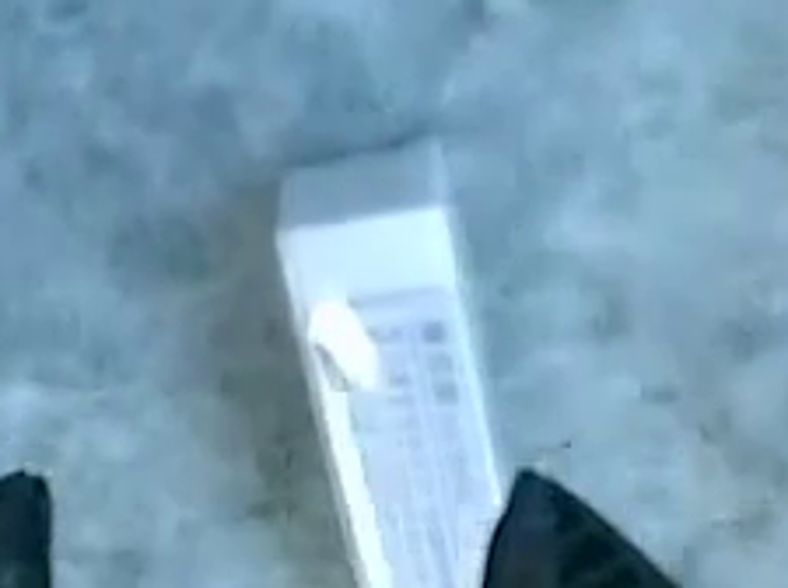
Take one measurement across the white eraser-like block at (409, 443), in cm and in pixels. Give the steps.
Physical size ~ 1.6 cm
Endpoints: (327, 460), (488, 427)
Size in the image = sqrt((488 - 327)**2 + (460 - 427)**2) = 164 px
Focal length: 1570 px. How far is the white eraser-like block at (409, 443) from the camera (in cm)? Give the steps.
Distance from the camera = focal length * physical size / size in the image = 1570 * 1.6 / 164 = 15.3 cm
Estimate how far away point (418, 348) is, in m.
0.15
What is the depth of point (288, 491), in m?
0.17
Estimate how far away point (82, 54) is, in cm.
15.0
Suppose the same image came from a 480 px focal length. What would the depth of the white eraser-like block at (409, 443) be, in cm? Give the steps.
Distance from the camera = focal length * physical size / size in the image = 480 * 1.6 / 164 = 4.7 cm
